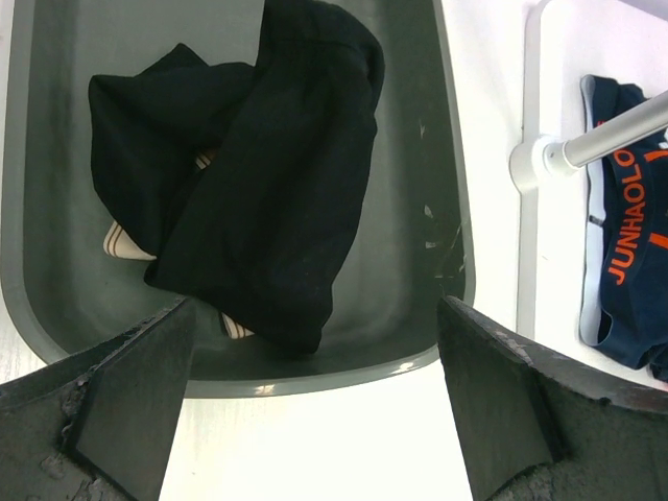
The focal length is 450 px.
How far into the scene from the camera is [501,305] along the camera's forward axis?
1.228ft

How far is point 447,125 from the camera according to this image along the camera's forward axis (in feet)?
1.03

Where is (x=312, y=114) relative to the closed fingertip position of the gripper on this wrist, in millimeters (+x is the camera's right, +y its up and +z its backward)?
(-4, 83, -63)

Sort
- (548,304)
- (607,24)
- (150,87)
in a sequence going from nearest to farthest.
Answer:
(150,87), (548,304), (607,24)

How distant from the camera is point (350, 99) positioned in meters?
0.21

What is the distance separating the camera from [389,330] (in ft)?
1.01

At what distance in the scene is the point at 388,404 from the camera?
12.33 inches

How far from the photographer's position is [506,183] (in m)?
0.41

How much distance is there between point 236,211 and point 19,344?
0.14 metres

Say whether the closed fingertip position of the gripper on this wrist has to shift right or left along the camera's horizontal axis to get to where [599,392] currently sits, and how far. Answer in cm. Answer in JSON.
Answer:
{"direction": "right", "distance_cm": 4.9}

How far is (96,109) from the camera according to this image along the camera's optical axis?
231 mm

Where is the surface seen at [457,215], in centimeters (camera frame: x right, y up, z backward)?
(8.1, 2.3, -30.0)

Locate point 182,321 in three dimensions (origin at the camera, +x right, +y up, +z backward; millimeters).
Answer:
(-45, -21, -132)

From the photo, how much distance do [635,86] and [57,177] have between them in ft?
1.83

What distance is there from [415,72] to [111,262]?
0.25 metres

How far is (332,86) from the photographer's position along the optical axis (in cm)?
20.6

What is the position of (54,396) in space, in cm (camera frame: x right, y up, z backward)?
(-4.6, -2.4, -7.2)

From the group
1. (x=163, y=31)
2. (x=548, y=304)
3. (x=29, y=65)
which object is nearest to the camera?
(x=29, y=65)

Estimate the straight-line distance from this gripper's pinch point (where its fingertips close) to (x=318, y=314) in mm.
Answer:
116

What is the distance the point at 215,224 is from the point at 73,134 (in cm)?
10.8

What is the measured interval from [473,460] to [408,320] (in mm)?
195

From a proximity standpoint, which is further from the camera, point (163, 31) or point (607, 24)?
point (607, 24)

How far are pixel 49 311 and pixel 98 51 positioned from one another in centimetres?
16.9

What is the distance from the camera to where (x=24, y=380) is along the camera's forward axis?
8.2 cm

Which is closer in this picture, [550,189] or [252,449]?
[252,449]

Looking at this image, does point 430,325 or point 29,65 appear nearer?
point 29,65

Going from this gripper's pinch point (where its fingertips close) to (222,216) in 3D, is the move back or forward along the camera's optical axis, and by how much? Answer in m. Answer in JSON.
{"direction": "forward", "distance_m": 0.085}
